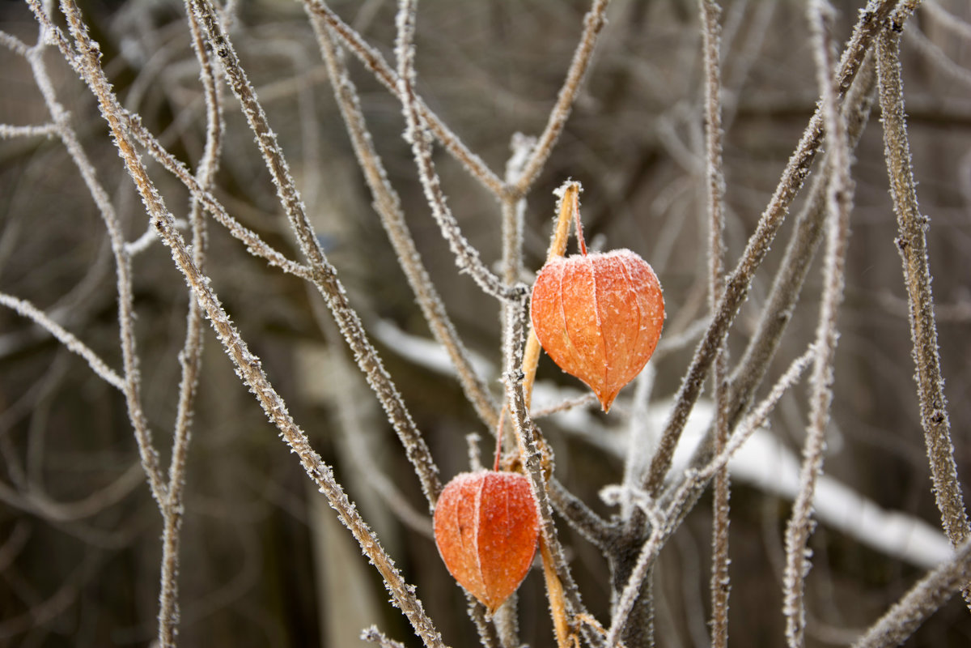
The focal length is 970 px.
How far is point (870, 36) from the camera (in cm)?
31.0
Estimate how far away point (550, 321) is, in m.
0.328
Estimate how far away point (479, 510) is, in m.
0.333
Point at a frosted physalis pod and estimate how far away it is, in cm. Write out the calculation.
Pixel: (598, 316)
Opposite edges: (577, 213), (608, 409)
Span in the image = √((608 − 577)² + (409 − 213)²) = 198 px
Real span ≈ 6.8 cm
Distance from the camera = focal length × real span ÷ span in the image = 970 × 6.8 ÷ 198 = 33.3 cm
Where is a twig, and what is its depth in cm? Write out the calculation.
Pixel: (401, 227)
Opposite edges: (307, 8), (491, 428)
Span in the image = √((491 − 307)² + (428 − 8)²) = 459 px
Real span ≈ 18.7 cm
Distance from the camera = focal length × real span ÷ span in the image = 970 × 18.7 ÷ 459 = 39.5 cm
